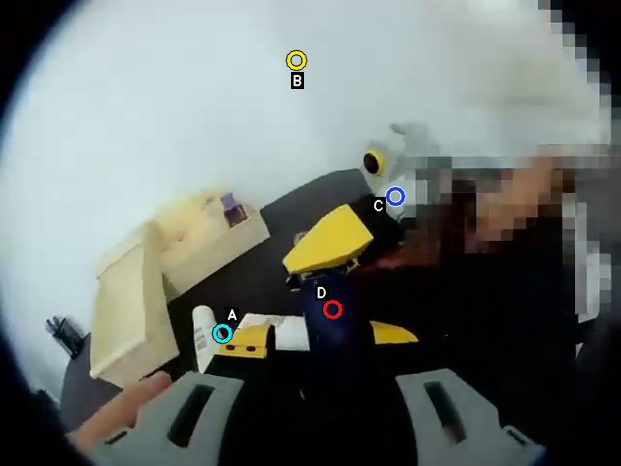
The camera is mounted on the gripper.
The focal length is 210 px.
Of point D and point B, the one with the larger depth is point B.
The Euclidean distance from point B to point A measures 29.4 inches.
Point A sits 7.9 inches from the camera.
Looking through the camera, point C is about 4.3 inches away.
